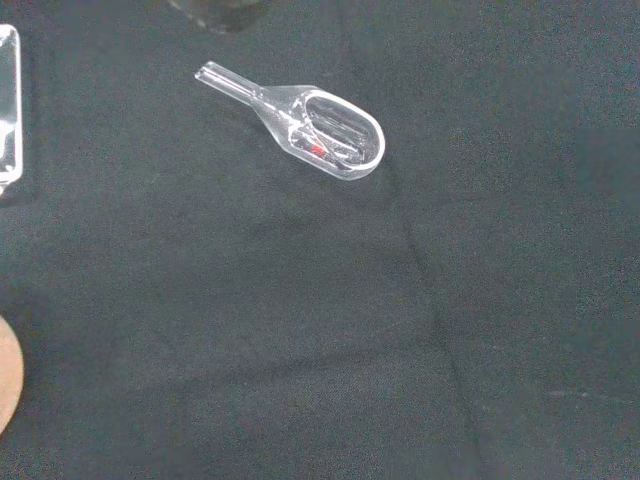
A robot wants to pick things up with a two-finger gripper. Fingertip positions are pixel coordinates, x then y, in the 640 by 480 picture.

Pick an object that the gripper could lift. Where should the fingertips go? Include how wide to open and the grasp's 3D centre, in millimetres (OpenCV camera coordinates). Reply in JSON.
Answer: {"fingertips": [[263, 173], [317, 77]], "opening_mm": 69, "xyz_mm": [-16, -62, 320]}

